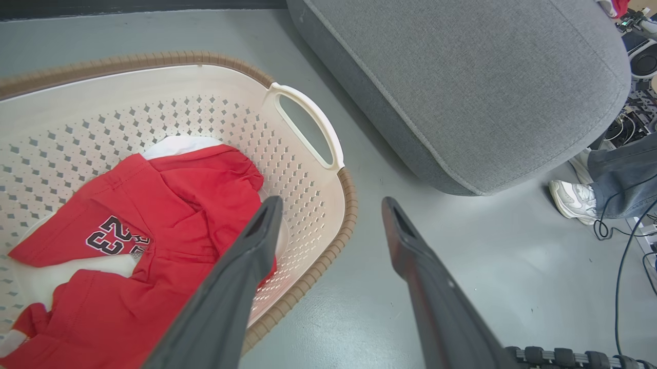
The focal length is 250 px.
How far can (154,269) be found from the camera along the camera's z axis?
228 mm

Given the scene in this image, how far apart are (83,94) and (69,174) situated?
84mm

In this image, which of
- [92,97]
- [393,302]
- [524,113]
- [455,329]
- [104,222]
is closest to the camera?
[455,329]

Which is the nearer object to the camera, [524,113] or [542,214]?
[524,113]

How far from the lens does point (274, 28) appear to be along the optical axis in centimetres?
49.7

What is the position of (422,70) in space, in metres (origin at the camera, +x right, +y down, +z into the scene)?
(0.128, -0.174, 0.335)

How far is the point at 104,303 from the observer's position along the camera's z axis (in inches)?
8.08

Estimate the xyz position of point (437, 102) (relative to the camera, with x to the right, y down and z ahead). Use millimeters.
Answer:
(150, -132, 341)

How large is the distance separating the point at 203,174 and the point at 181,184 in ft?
0.090

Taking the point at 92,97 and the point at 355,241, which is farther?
the point at 355,241

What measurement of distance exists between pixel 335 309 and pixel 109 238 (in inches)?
10.58

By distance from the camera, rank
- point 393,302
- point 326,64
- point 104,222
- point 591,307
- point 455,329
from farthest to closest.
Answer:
point 591,307
point 326,64
point 393,302
point 104,222
point 455,329

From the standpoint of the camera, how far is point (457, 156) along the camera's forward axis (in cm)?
35.8

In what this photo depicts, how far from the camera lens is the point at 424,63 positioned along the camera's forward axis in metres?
0.329

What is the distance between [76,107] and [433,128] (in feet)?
1.301

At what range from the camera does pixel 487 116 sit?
0.310m

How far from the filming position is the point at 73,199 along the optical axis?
0.735 feet

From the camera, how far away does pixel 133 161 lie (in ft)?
0.787

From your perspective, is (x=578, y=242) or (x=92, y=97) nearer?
(x=92, y=97)

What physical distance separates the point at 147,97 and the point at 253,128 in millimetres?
106

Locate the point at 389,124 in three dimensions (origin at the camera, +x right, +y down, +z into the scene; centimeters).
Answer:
(10.0, -12.2, 41.3)

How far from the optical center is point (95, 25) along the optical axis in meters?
0.325

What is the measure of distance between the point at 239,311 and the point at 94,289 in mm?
237
